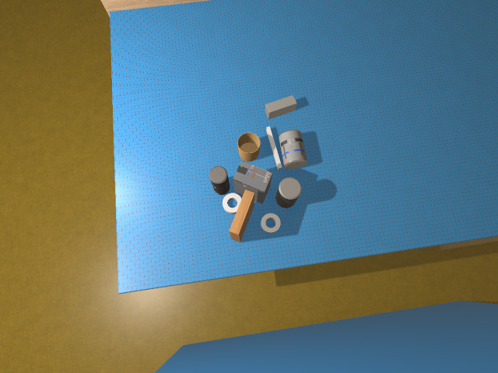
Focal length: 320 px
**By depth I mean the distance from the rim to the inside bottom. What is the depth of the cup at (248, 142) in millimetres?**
72

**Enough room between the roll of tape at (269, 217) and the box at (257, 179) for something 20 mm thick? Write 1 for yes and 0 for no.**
1

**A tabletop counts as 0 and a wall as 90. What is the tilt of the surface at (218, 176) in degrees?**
1

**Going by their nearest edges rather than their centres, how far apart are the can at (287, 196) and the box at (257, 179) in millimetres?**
28

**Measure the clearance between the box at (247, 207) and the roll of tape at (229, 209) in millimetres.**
8

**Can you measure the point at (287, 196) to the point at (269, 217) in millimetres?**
119

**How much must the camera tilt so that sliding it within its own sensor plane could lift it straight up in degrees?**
73

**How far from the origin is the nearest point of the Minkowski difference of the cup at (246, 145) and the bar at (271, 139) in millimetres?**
43

